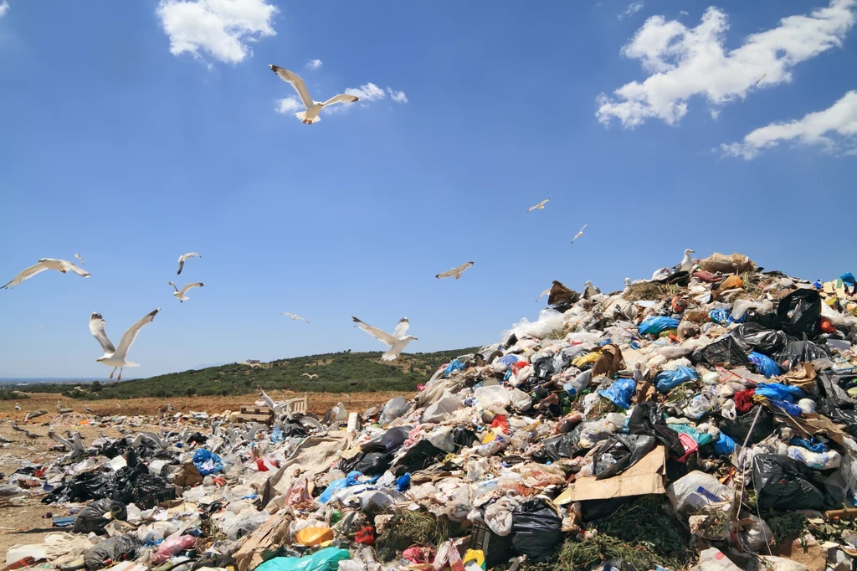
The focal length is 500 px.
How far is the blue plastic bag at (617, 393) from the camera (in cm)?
486.3
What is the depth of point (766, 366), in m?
4.832
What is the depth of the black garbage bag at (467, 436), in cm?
515.2
